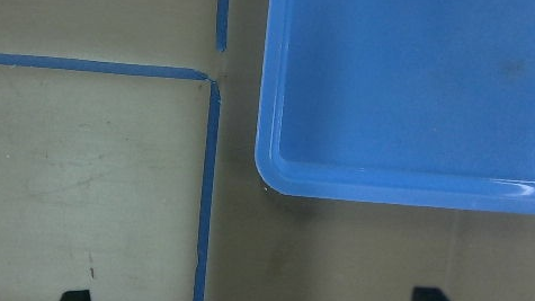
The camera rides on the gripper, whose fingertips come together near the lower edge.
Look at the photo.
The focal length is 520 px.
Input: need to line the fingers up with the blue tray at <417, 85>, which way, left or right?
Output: Right
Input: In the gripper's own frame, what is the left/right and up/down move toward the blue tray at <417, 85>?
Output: Right 173 millimetres, up 41 millimetres
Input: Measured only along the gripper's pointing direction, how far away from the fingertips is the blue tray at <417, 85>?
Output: 330 millimetres
